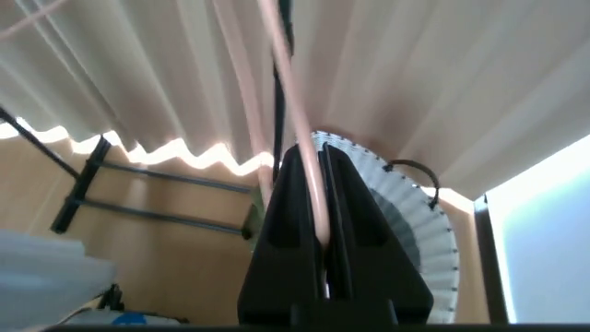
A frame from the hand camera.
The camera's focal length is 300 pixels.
### For this image, is the surface at (x=50, y=145) less than 200 cm away from the camera? (Y/N)
Y

### For this image, is the surface at (x=28, y=212) less than 40 cm away from the camera? (Y/N)
N

### For this image, is the surface at (x=224, y=290) less than 40 cm away from the camera? (Y/N)
N

### For this image, is the surface at (x=363, y=153) less than 190 cm away from the camera? (Y/N)
Y

### For this image, is the surface at (x=460, y=90) less than 46 cm away from the camera? (Y/N)
N

### For this image, is the surface at (x=555, y=110) less than 50 cm away from the camera? (Y/N)
N

### Need depth of the surface at (x=490, y=283) from the camera.
roughly 101.7 cm

### Can you estimate how far the surface at (x=555, y=110) is from the surface at (x=460, y=90)?
roughly 22.2 cm

